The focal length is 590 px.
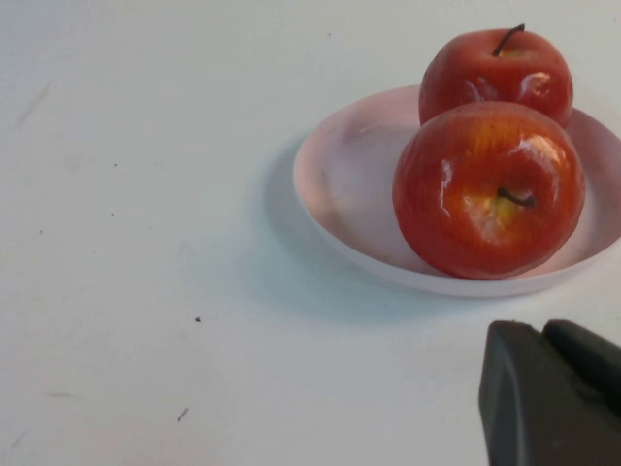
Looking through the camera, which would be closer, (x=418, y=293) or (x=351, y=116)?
(x=418, y=293)

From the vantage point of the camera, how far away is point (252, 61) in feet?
1.599

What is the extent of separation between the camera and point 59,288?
302mm

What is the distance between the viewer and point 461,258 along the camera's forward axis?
25.5 centimetres

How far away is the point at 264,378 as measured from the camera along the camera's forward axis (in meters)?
0.254

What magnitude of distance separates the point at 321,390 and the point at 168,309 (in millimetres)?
89

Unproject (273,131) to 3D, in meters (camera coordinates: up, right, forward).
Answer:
(0.079, -0.023, 0.405)

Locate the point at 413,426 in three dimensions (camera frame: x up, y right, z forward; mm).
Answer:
(-71, 42, 234)

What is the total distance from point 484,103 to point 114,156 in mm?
243

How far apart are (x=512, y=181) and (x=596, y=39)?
12.47 inches

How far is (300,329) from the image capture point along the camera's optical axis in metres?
0.273

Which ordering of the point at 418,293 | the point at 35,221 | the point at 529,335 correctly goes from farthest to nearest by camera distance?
the point at 35,221
the point at 418,293
the point at 529,335

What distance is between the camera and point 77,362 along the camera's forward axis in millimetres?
266

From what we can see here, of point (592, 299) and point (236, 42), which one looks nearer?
point (592, 299)

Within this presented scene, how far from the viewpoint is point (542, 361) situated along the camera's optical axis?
0.095 meters

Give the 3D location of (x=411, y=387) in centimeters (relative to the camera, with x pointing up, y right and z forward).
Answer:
(-5.9, 4.4, 24.7)

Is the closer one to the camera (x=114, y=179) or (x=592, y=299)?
(x=592, y=299)

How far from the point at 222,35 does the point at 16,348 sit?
354mm

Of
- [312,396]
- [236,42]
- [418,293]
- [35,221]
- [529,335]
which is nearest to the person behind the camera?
[529,335]

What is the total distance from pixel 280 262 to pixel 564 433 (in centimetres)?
23.7

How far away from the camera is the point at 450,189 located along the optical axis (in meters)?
0.247

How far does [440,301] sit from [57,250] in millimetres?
205

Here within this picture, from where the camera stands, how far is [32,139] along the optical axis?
1.356 feet
